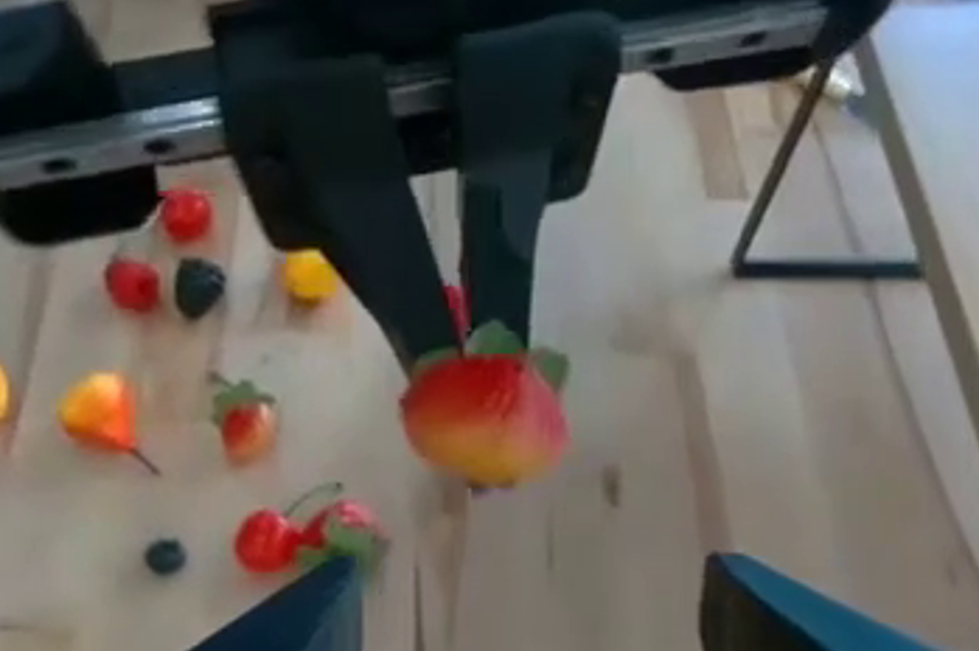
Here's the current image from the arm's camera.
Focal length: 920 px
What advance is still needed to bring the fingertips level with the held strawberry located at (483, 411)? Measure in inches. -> 1.4 inches
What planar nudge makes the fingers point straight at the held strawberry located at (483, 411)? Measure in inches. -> left 0.3 inches and up 0.5 inches
